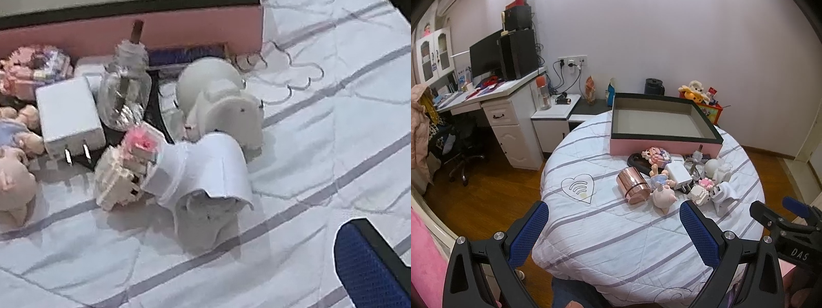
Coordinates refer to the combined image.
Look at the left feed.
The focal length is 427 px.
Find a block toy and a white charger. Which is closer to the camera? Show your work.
Block toy: at (127, 168), depth ≈ 24.1 cm
White charger: at (68, 116), depth ≈ 28.2 cm
Comparison: 24.1 < 28.2
Closer to the camera: block toy
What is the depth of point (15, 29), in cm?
33.0
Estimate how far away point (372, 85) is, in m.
0.302
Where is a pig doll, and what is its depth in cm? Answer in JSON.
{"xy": [4, 178], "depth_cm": 24.6}
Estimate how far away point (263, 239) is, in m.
0.235
